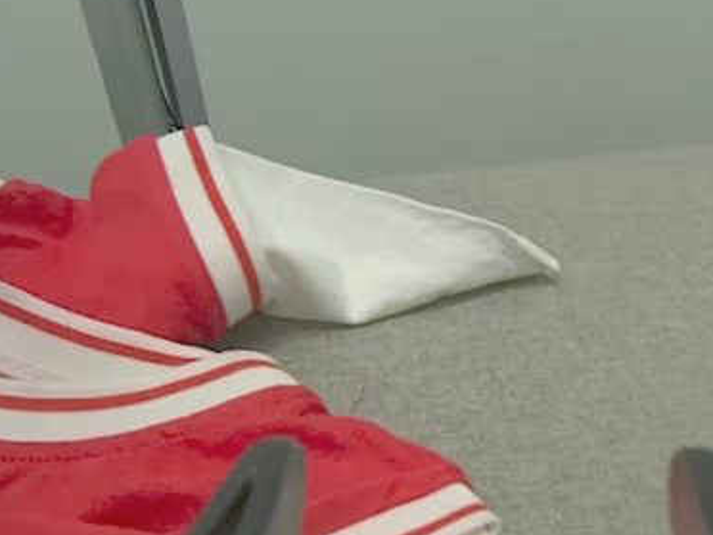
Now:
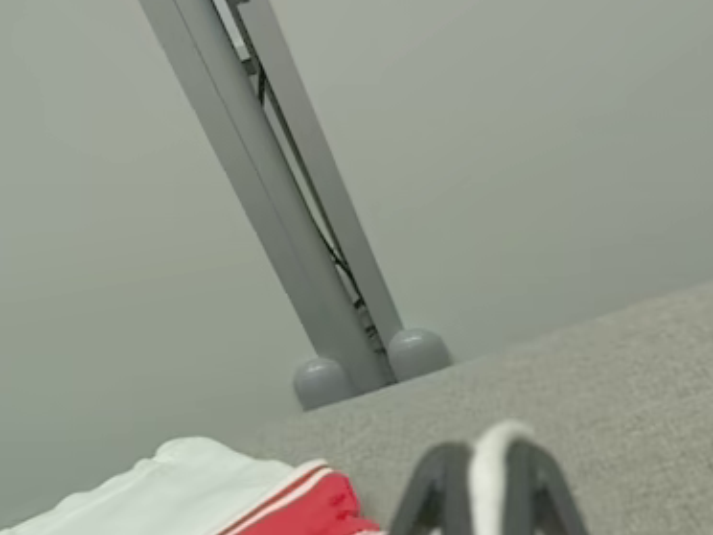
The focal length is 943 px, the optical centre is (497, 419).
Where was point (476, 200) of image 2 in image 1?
[310, 94]
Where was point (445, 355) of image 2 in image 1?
hidden
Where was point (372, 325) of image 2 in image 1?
hidden
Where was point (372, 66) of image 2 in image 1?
out of view
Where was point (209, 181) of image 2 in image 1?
[67, 18]
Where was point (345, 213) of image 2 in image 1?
[190, 78]
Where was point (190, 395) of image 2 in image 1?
hidden
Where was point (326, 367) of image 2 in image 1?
hidden
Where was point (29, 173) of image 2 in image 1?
out of view
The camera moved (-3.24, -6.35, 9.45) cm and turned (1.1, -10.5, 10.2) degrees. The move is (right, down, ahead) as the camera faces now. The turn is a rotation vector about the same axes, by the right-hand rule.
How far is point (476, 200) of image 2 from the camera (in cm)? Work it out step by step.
In image 1: (310, 94)
Lens distortion: small
Without the rotation = (310, 94) rotated by (-1.1, 10.5, -10.2) degrees = (434, 144)
Shift in y = 144 − 200 = -56 px
Pixels from centre = 144 − 419 = -275 px
Depth = (focal length × move down − pixels from centre × move ahead) ÷ shift = (943 × (-6.35) − (-275) × 9.45) ÷ (-56) = (-5988.05 − (-2598.75)) ÷ (-56) = -3389.3 ÷ (-56) = 60.5 cm
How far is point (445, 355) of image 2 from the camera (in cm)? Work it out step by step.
In image 1: hidden, so can't triangulate
Depth by eye ≈ 65.4 cm
